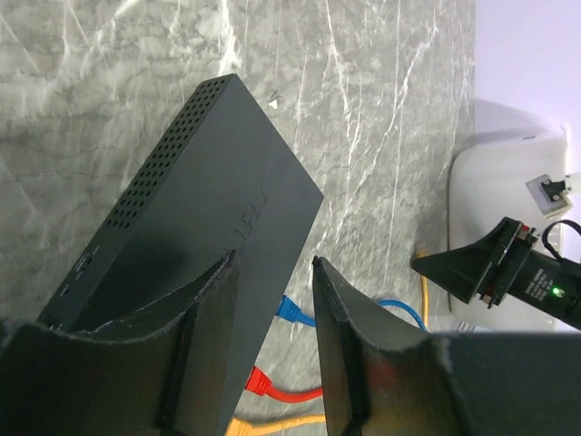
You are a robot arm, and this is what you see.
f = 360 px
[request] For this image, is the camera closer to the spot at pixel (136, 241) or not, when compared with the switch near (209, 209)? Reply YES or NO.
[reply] YES
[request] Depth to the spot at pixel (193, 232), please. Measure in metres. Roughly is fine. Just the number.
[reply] 0.15
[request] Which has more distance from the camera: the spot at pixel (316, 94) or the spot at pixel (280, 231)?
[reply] spot at pixel (316, 94)
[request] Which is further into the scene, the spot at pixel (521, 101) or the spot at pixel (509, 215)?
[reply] spot at pixel (521, 101)
